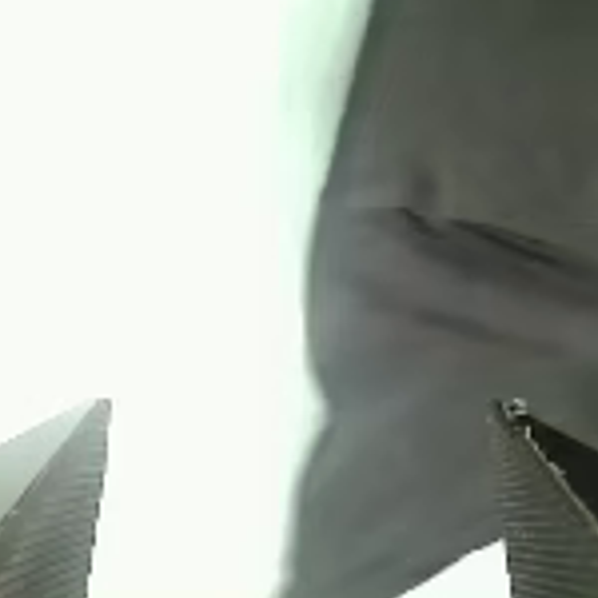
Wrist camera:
Question: Estimate how far point (45, 372) lies from point (113, 21) in the physical scene. Round it.
Answer: Approx. 9 centimetres

Question: I'd like the distance from the camera to point (45, 372). Round it.
Answer: Approx. 24 centimetres

Question: how much further back is point (596, 380) compared to point (113, 21)
Round it.
Answer: Approx. 18 centimetres

Question: Could you estimate how far point (41, 380) is from the camera? Round it.
Answer: Approx. 24 centimetres

Question: What's the depth of point (5, 133) in this frame? Round it.
Answer: Approx. 19 centimetres

Question: Tell me how far it is between point (596, 380) and point (5, 133). Round it.
Answer: Approx. 25 centimetres

Question: How far from the camera would you say point (101, 157) is? Round it.
Answer: Approx. 21 centimetres

